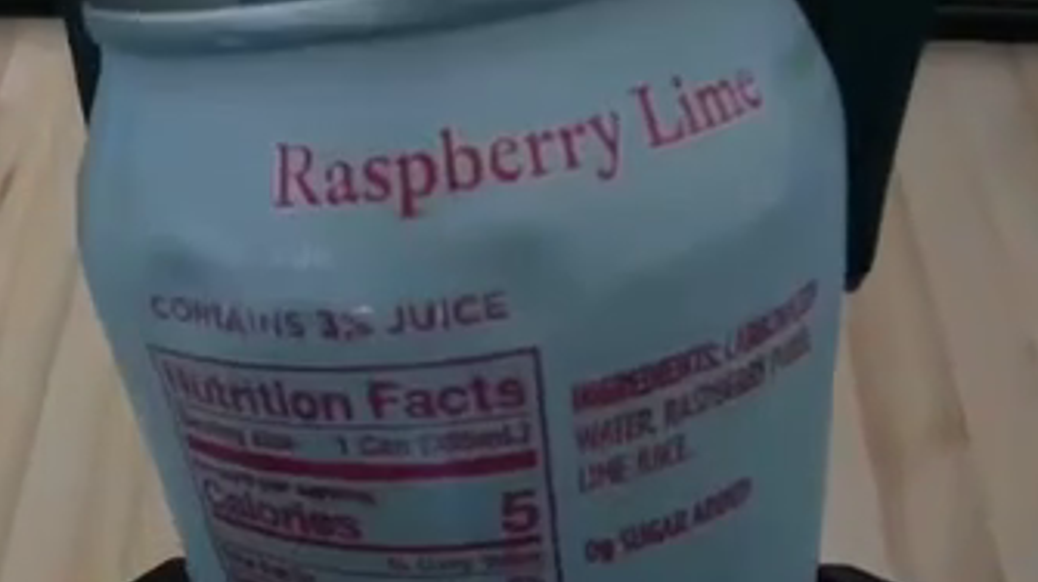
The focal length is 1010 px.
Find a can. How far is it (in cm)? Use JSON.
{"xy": [460, 212], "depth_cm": 5.9}
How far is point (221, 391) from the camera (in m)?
0.067
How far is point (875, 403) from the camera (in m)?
0.482
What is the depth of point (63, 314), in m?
0.493
